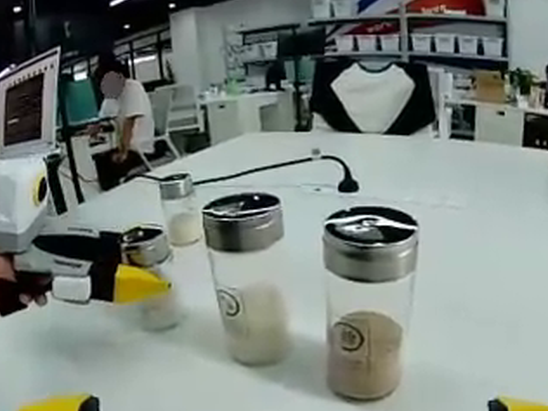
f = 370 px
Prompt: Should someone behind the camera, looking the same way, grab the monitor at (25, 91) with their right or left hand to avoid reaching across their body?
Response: Left.

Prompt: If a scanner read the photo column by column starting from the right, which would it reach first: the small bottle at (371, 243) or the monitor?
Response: The small bottle.

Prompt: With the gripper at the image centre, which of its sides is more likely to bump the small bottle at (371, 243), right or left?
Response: Right.

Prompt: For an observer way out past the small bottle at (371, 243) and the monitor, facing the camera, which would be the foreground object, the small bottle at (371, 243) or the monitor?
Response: The monitor.

